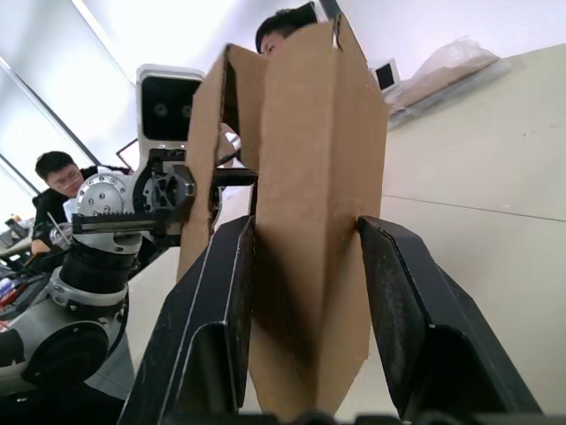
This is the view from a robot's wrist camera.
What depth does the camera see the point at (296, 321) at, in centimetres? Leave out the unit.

8.4

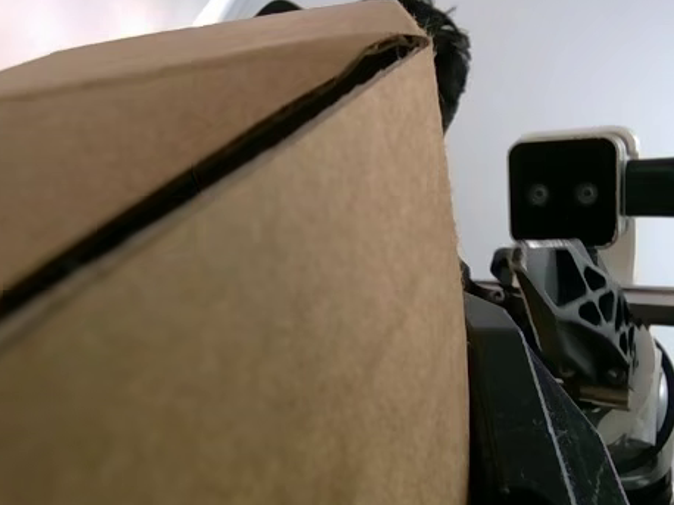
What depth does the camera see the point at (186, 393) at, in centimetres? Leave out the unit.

4.9

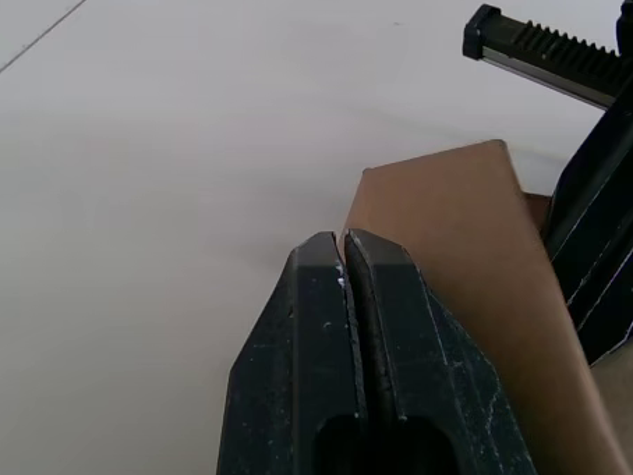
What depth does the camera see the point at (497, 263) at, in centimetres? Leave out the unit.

8.8

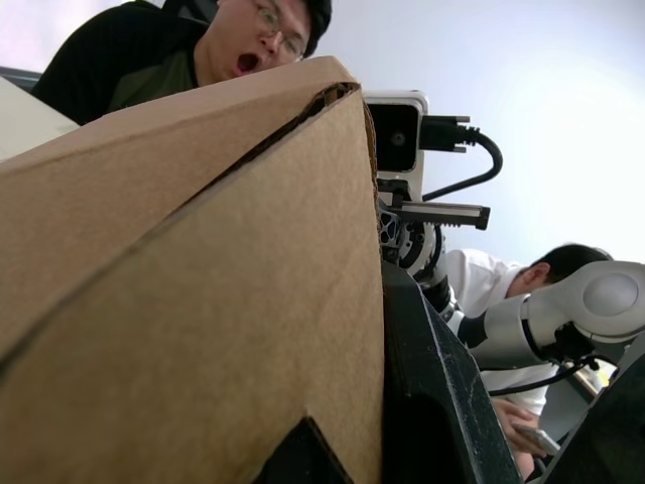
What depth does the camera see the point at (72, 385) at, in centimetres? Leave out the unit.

3.7

